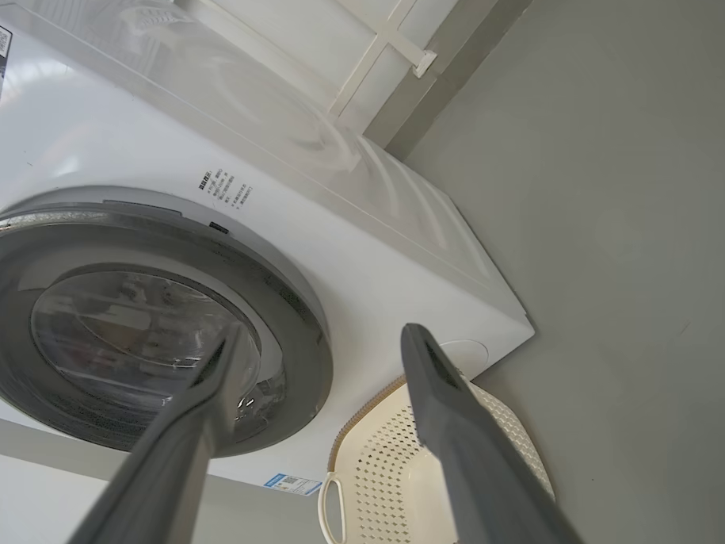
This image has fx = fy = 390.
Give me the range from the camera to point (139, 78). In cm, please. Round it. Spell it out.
thirty-six centimetres
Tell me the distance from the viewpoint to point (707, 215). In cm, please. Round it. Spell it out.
fifty-one centimetres
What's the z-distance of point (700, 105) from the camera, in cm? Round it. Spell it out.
fifty-eight centimetres
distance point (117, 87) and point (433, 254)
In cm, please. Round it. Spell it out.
forty centimetres
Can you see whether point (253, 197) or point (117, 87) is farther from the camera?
point (253, 197)
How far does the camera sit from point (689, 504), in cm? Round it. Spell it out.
thirty-nine centimetres
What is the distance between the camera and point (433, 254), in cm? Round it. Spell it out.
fifty-five centimetres
